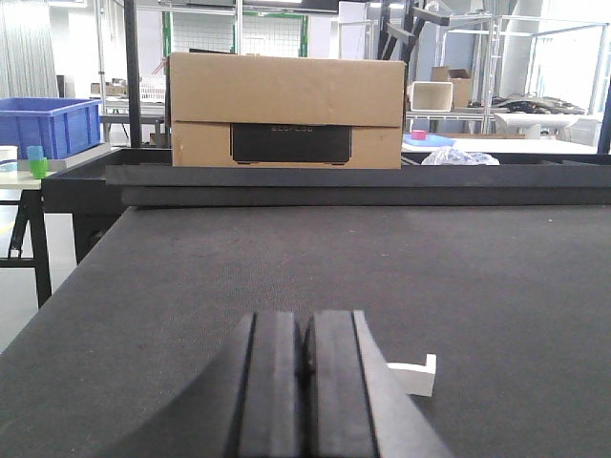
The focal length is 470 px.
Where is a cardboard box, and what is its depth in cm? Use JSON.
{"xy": [244, 110], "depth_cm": 89.7}
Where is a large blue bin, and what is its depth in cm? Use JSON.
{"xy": [62, 124], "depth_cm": 141.2}
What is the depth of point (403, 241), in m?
0.74
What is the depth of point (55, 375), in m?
0.40
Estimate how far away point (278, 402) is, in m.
0.08
